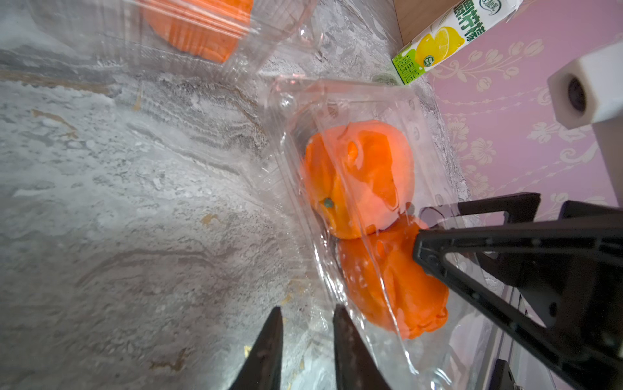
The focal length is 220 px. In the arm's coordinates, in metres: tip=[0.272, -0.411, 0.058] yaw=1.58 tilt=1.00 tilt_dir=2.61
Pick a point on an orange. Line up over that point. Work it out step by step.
Orange: pixel (418, 294)
Spot straight below the gripper: (261, 304)
Offset right in the image ≈ 0.069 m
Offset up in the image ≈ 0.005 m
Image right, in the arm's axes = (cos(yaw), sin(yaw)) = (cos(1.58), sin(1.58)) = (-0.009, 1.000)
Image up, in the arm's axes = (-sin(yaw), cos(yaw)) = (-1.000, -0.009)
Move = offset right × image right + offset up × image up = 0.069 × (-0.009, 1.000) + 0.005 × (-1.000, -0.009) = (-0.006, 0.069) m
New position = tip + move = (0.272, -0.411) + (-0.006, 0.069) = (0.266, -0.342) m
Length of the move = √((-0.006)² + 0.069²) = 0.069 m
Lined up before the move (within 0.02 m)? 0.069 ≥ 0.02, so no
